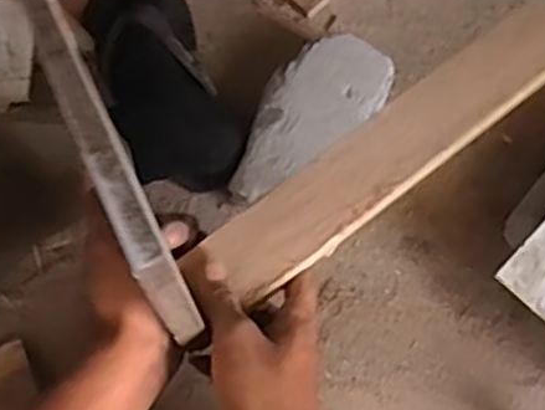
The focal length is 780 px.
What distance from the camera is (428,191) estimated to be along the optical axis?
798 millimetres

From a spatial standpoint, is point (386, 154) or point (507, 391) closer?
point (386, 154)

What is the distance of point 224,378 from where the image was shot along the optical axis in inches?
16.91

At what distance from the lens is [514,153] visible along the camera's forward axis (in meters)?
0.80

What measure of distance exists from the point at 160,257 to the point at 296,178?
0.19 metres

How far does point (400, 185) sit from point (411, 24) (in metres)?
0.41

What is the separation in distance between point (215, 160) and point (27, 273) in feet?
0.70

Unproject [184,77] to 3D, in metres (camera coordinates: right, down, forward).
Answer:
(-0.090, -0.131, 0.800)

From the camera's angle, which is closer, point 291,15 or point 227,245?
point 227,245

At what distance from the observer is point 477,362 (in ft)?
2.46

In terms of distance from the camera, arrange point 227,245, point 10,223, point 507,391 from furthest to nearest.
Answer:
point 507,391 → point 10,223 → point 227,245

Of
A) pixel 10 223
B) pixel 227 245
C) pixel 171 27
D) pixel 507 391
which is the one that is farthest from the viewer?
pixel 171 27

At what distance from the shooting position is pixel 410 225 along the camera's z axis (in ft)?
2.59

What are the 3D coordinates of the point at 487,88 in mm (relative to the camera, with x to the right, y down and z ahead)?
(149, -80, 530)

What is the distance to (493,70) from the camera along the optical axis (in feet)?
1.75

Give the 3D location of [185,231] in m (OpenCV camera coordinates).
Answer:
(-0.055, 0.016, 0.504)

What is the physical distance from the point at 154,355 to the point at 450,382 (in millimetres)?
383

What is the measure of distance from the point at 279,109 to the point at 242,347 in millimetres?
377

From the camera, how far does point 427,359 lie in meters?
0.75

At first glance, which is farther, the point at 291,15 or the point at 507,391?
the point at 291,15

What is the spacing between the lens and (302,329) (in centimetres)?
46.4

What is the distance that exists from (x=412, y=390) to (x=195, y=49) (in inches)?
16.35

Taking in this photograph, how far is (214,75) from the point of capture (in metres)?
0.83
